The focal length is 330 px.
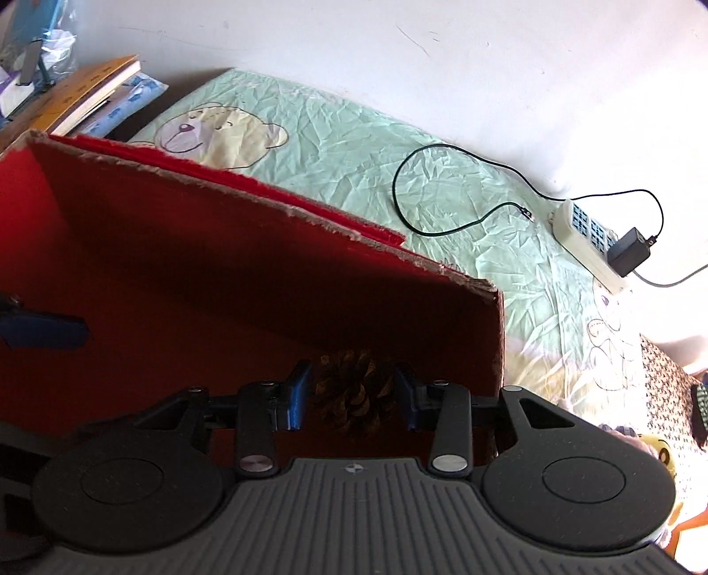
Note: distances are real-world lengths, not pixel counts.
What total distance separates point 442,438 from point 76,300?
0.904ft

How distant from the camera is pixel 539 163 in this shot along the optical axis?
44.4 centimetres

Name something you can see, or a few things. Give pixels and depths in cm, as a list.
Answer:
- white power strip (589,239): 39.7 cm
- black adapter (629,252): 34.8 cm
- brown pine cone (352,389): 15.4 cm

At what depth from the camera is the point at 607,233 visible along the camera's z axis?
1.419ft

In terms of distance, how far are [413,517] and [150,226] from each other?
7.34 inches

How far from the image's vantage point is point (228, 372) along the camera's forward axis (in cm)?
21.1

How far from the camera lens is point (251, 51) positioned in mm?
400

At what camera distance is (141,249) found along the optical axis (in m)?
0.18

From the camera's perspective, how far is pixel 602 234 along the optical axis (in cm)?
42.3

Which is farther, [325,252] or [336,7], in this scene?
[336,7]

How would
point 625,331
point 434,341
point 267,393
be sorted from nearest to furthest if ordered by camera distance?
point 267,393 → point 434,341 → point 625,331

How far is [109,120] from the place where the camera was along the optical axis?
320mm

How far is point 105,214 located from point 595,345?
1.683 feet

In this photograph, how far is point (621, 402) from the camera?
1.008 ft

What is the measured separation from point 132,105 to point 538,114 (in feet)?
1.96

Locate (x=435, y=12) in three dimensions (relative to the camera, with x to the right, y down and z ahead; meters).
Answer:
(0.102, -0.355, 0.307)

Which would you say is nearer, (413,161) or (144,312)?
(144,312)

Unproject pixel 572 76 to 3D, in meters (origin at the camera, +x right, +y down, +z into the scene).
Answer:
(0.299, -0.291, 0.313)
